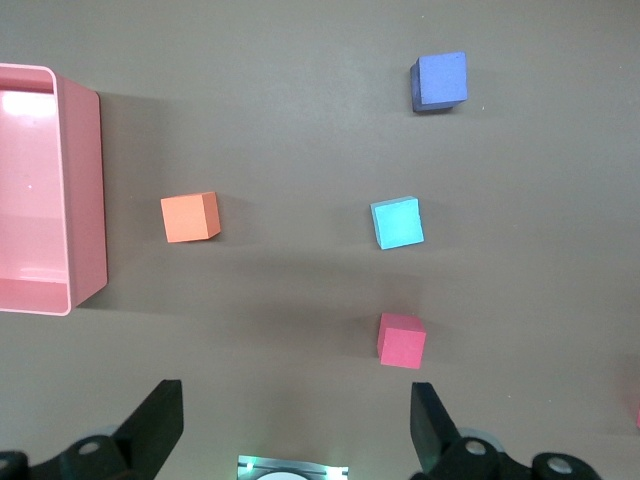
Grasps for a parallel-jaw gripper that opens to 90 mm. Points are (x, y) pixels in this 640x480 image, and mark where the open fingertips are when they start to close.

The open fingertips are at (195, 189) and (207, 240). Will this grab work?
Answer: Yes

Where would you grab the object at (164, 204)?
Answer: [[187, 188], [194, 243]]

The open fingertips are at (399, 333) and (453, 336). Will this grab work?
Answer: No

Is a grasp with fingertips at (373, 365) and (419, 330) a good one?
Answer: No

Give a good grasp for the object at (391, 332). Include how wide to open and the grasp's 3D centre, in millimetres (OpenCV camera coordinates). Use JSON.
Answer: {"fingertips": [[374, 352], [427, 326]], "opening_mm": 90, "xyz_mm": [118, 145, 592]}

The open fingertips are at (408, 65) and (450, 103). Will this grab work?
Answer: No

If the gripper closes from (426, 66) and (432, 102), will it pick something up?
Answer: No

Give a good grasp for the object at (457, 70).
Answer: [[403, 84], [471, 81]]

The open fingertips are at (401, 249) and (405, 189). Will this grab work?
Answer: Yes

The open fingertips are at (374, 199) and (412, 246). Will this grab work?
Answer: Yes

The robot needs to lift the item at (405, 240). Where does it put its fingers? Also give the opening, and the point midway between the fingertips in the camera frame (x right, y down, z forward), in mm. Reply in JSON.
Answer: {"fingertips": [[369, 226], [423, 215]], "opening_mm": 78, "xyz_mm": [104, -33, 554]}

